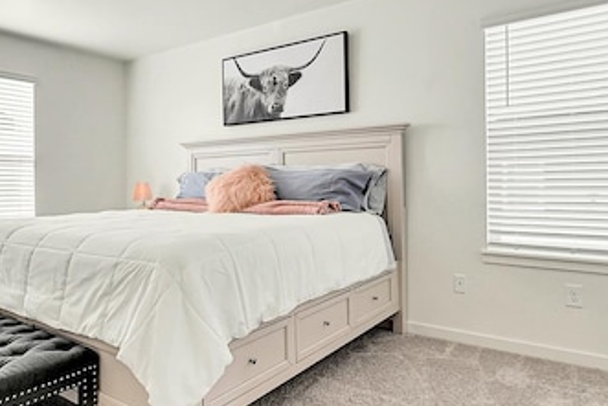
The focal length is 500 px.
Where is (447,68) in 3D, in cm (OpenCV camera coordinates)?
(92, -90, 348)

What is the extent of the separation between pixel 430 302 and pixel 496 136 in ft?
3.86

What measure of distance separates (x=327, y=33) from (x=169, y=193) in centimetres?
226

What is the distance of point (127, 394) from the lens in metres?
1.81

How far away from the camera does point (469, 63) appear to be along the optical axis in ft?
11.2

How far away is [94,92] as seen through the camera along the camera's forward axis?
4891mm

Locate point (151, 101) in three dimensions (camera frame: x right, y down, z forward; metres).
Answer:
(-1.63, -1.07, 5.05)

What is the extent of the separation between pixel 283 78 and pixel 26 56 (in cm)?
238

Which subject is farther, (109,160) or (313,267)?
(109,160)

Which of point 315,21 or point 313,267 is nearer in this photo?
point 313,267

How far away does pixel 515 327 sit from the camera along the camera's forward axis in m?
3.34

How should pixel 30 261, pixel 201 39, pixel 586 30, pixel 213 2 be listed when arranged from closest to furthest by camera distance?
pixel 30 261 → pixel 586 30 → pixel 213 2 → pixel 201 39

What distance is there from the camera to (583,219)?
3.14m

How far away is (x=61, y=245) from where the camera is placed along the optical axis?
2108 millimetres

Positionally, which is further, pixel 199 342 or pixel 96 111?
pixel 96 111

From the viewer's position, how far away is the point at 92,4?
11.4 feet

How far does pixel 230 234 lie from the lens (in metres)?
2.16

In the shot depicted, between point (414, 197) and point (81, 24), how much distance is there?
3008mm

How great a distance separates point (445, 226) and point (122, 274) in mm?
2346

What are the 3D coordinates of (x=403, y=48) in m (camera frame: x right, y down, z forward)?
(0.67, -1.10, 3.64)

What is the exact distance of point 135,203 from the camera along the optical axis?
16.9 ft

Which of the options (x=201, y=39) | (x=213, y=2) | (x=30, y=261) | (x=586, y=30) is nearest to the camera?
(x=30, y=261)

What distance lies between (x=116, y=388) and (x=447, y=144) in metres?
2.59
